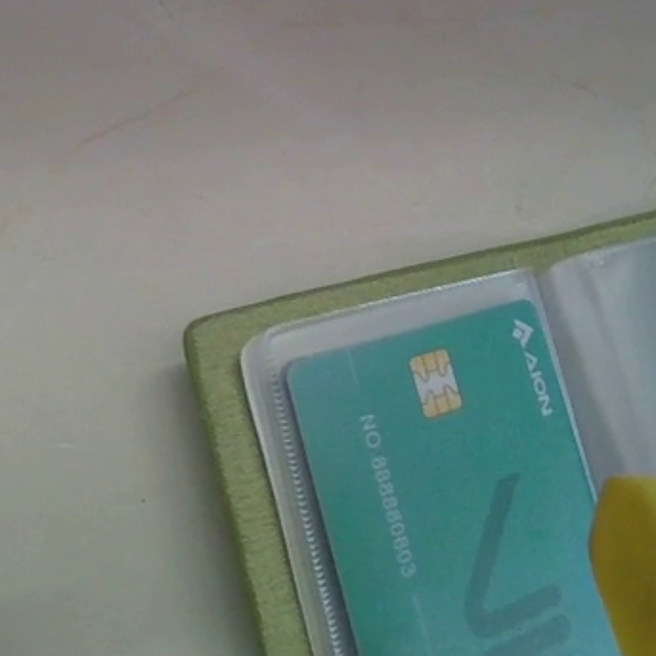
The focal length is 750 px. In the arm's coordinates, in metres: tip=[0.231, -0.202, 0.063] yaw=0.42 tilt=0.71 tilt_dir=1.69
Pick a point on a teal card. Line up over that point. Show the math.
Teal card: at (450, 482)
Going straight down, the gripper lands at: (207, 490)
Error right in the picture ≈ 0.042 m
Error up in the picture ≈ 0.001 m
Picture right, in the arm's axes = (cos(yaw), sin(yaw)) = (cos(0.42), sin(0.42)) = (0.913, 0.408)
Picture up, in the arm's axes = (-sin(yaw), cos(yaw)) = (-0.408, 0.913)
Move = error right * picture right + error up * picture up = 0.042 * (0.913, 0.408) + 0.001 * (-0.408, 0.913) = (0.038, 0.018) m
Goal = tip + move = (0.231, -0.202) + (0.038, 0.018) = (0.269, -0.184) m
Length of the move = sqrt(0.038^2 + 0.018^2) = 0.042 m
Lined up to begin with (within 0.02 m)? 0.042 >= 0.02, so no
